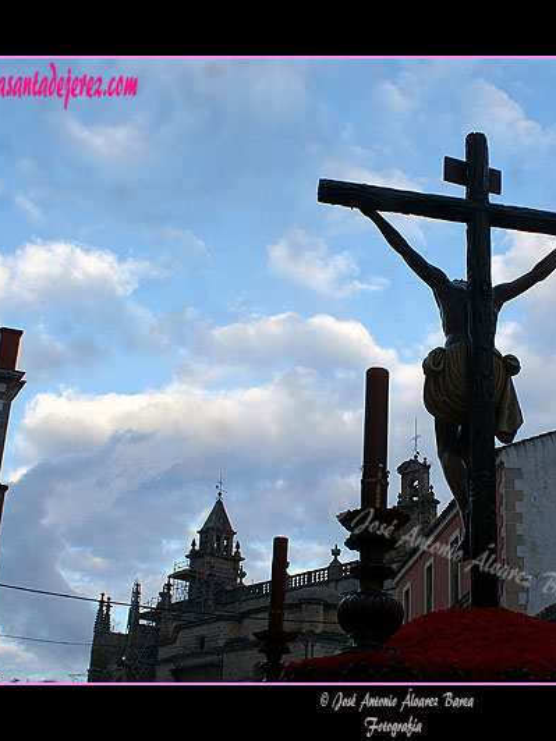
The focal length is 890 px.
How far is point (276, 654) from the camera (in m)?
5.059
